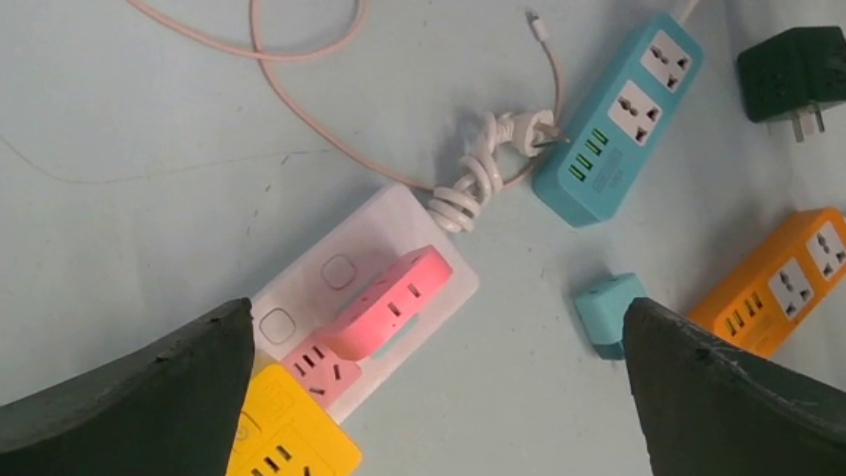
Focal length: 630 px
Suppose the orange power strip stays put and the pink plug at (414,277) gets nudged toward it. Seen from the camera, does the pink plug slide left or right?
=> Right
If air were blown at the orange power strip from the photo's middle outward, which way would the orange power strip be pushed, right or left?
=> Right
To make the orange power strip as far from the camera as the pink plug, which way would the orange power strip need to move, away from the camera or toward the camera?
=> Toward the camera
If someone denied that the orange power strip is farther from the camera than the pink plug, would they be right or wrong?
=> Wrong
